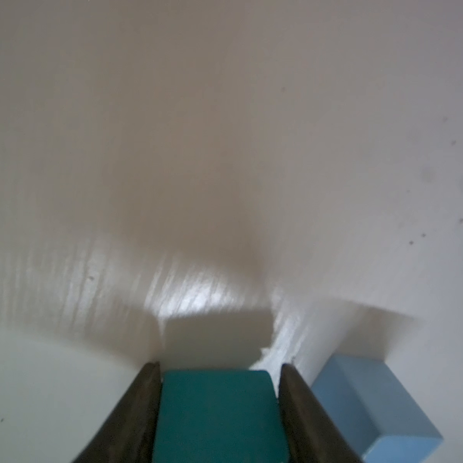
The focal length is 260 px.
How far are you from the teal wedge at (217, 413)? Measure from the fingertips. 1.4 cm
